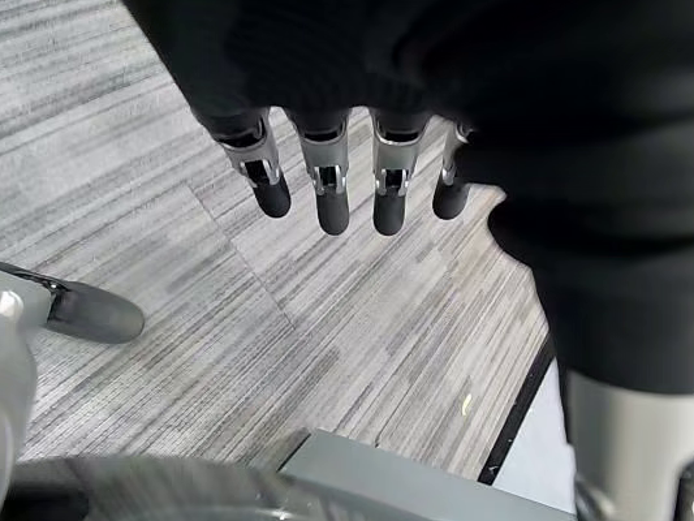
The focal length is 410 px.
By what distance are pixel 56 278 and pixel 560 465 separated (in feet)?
3.551

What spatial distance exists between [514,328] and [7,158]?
3.632 ft

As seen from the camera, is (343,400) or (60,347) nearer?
(60,347)

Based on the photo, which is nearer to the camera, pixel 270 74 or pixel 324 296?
pixel 270 74

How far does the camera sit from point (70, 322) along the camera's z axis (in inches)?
18.58

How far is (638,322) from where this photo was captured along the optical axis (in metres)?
0.063

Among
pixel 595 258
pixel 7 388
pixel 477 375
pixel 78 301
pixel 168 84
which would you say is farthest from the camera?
pixel 477 375

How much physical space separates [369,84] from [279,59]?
0.017 m

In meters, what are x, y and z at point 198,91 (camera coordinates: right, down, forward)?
(-0.032, -0.037, 0.093)

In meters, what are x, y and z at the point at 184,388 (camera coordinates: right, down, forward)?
(-0.226, 0.180, 0.573)

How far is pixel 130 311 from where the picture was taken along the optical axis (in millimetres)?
529

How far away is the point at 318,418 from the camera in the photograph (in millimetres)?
697

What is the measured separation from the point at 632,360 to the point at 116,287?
22.87 inches

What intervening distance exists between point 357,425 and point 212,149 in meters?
0.535

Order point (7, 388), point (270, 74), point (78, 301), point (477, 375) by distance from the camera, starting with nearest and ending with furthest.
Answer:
point (270, 74) < point (7, 388) < point (78, 301) < point (477, 375)

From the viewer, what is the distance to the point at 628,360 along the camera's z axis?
0.069m

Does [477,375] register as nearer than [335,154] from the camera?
No

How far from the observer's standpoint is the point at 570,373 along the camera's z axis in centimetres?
8.3

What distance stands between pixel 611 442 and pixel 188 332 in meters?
0.577

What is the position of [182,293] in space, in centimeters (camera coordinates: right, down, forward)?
(-23.0, 4.8, 58.5)

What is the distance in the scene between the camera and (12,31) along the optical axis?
51.0 centimetres

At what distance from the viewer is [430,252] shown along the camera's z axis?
0.941 meters

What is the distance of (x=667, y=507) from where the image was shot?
3.21 inches
